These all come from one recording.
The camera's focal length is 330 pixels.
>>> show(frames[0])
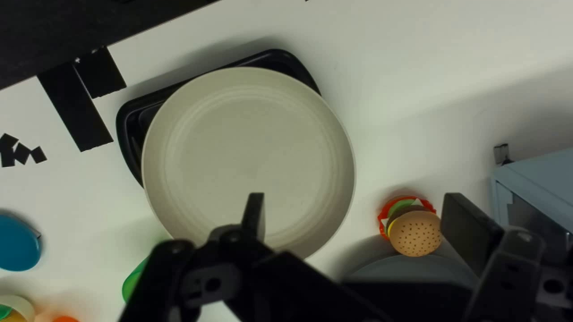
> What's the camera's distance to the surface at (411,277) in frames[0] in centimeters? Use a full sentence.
Looking through the camera, the surface at (411,277) in frames[0] is about 49.1 centimetres away.
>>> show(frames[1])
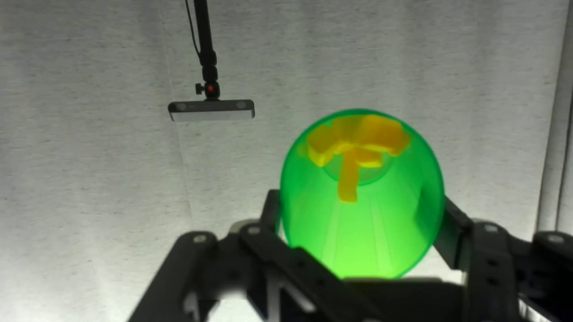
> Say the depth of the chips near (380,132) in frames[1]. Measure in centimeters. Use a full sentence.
The photo places the chips near (380,132) in frames[1] at a depth of 15.6 centimetres.
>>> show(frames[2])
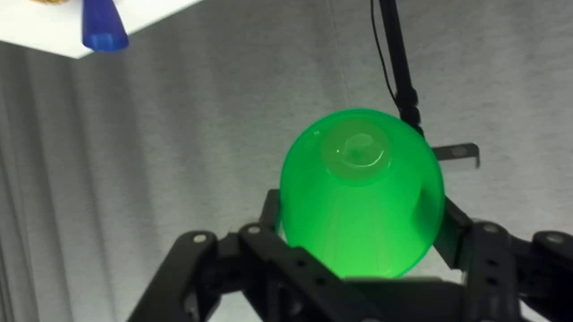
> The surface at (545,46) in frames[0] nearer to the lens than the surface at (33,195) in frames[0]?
Yes
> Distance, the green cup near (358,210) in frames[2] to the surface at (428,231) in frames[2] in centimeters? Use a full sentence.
The green cup near (358,210) in frames[2] and the surface at (428,231) in frames[2] are 3.1 centimetres apart.
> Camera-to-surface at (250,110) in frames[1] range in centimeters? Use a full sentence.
The distance from the camera to the surface at (250,110) in frames[1] is 61.2 centimetres.
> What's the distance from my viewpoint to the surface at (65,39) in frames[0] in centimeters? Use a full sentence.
The depth of the surface at (65,39) in frames[0] is 38.4 centimetres.
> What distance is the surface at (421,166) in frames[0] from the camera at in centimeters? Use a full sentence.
The distance between the lens and the surface at (421,166) in frames[0] is 43.9 centimetres.
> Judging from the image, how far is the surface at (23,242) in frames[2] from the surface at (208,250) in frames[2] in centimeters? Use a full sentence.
A string stretched from the surface at (23,242) in frames[2] to the surface at (208,250) in frames[2] would measure 159.5 centimetres.
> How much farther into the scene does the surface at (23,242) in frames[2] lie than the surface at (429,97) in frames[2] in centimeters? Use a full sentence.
Subtracting the depth of the surface at (429,97) in frames[2] from that of the surface at (23,242) in frames[2] gives 45.7 centimetres.
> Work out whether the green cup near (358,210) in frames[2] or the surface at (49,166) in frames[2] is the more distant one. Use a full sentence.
Between the surface at (49,166) in frames[2] and the green cup near (358,210) in frames[2], the one that lies farther from the camera is the surface at (49,166) in frames[2].
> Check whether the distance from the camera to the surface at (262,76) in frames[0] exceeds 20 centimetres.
Yes
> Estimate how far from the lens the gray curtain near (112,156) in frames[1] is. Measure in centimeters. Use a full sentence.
The depth of the gray curtain near (112,156) in frames[1] is 92.2 centimetres.
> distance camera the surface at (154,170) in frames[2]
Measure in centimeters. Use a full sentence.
The camera is separated from the surface at (154,170) in frames[2] by 108.9 centimetres.
